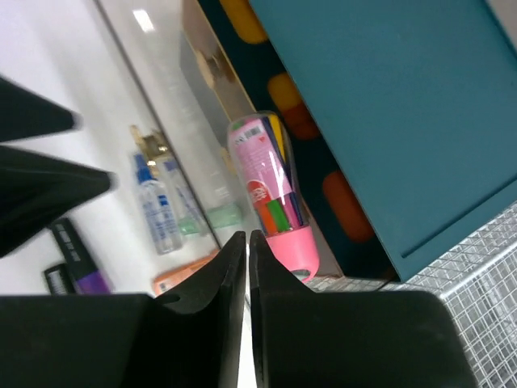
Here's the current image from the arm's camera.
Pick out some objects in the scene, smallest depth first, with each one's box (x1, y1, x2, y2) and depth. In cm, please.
teal box: [250, 0, 517, 280]; 25.0 cm
black and purple marker: [49, 217, 111, 294]; 35.8 cm

